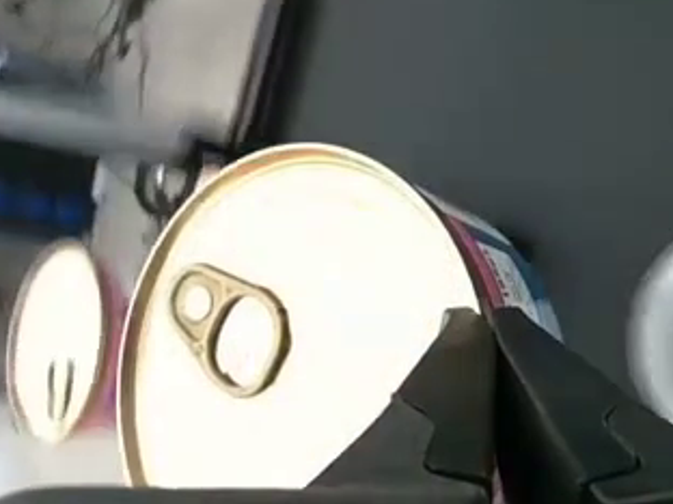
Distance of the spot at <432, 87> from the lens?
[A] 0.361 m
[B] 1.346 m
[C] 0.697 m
A
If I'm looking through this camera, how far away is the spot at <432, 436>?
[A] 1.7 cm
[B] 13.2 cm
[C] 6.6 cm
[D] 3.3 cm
C
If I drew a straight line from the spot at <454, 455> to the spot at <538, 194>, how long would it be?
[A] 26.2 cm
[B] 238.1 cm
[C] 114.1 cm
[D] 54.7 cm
A
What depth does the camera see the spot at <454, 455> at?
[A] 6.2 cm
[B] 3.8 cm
A
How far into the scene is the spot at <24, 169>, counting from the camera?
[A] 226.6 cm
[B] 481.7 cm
A
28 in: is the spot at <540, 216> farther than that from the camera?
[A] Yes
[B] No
B
